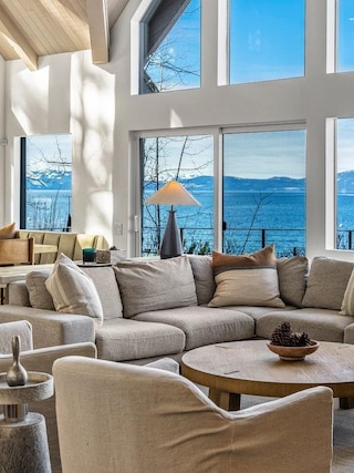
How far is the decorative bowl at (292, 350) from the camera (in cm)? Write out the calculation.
Edges: (267, 348), (319, 346)
Actual span ≈ 27.4 cm
Apparent span = √((319 − 267)² + (348 − 346)²) = 52 px
Focal length ≈ 820 px
Distance = focal length × actual span ÷ apparent span = 820 × 27.4 ÷ 52 = 432.1 cm
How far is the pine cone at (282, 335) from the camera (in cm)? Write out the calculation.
Edges: (283, 322), (282, 346)
Actual span ≈ 13.2 cm
Apparent span = √((283 − 282)² + (346 − 322)²) = 24 px
Distance = focal length × actual span ÷ apparent span = 820 × 13.2 ÷ 24 = 451.0 cm
